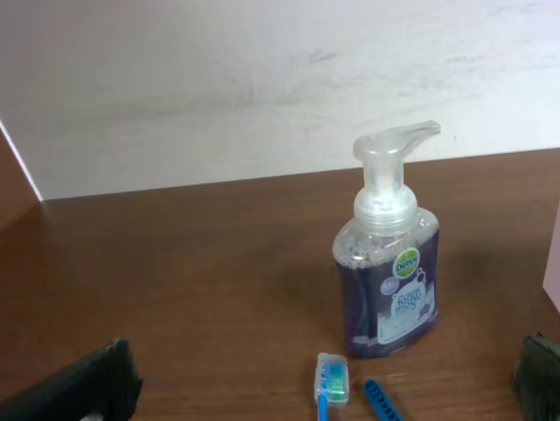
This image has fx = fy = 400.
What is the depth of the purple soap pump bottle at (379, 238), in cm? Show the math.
Physical size ≈ 6.9 cm
Edge pixels: (336, 238), (437, 240)
Apparent size = √((437 − 336)² + (240 − 238)²) = 101 px
Depth = focal length × physical size / apparent size = 400 × 6.9 / 101 = 27.3 cm
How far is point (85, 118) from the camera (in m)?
0.612
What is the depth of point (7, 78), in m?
0.587
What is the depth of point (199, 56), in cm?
55.8
